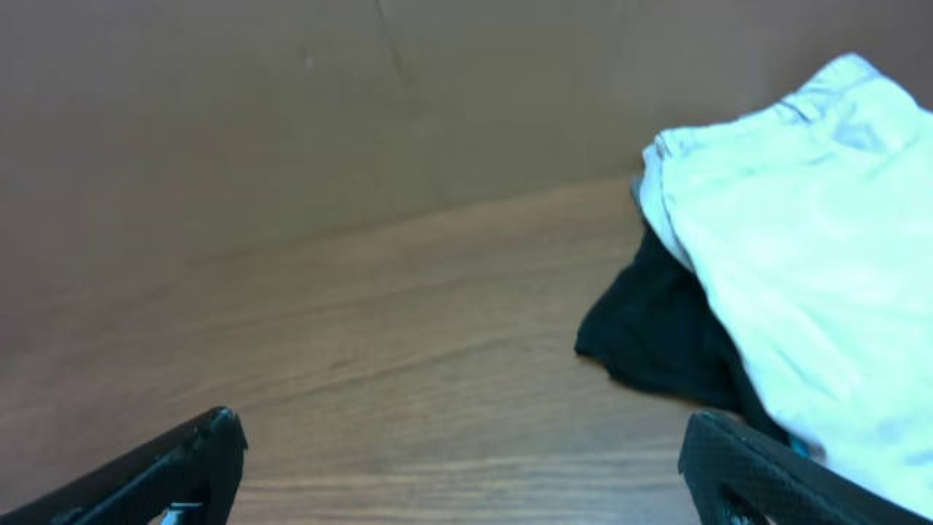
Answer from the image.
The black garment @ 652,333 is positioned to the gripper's right.
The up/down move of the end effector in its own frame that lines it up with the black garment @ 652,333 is 14.0 centimetres down.
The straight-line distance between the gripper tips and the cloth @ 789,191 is 41.9 centimetres.
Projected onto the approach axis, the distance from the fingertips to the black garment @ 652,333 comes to 25.0 centimetres.
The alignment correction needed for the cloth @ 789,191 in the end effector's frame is 27.4 centimetres right and 4.0 centimetres down.
